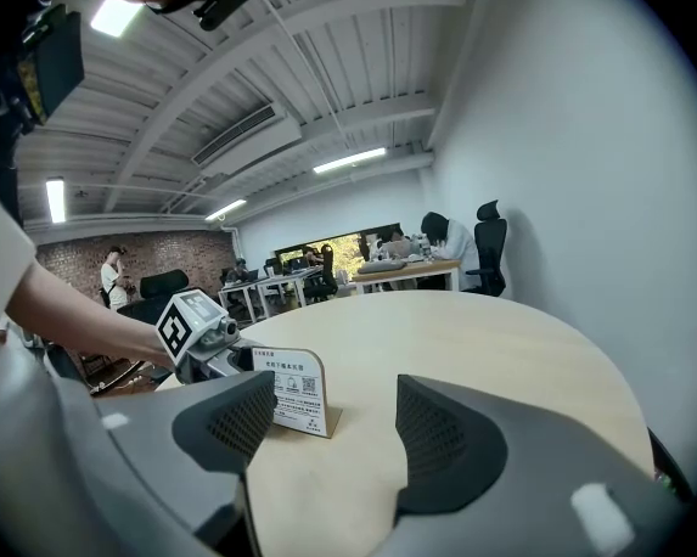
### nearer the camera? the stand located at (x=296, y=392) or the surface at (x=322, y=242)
the stand located at (x=296, y=392)

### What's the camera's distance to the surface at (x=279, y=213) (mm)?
4292 millimeters

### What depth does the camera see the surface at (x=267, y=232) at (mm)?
4497 millimeters

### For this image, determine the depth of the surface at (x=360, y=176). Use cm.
333.7 centimeters

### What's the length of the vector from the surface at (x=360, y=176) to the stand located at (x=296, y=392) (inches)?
149.5 inches

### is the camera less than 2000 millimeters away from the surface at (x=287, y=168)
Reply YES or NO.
NO

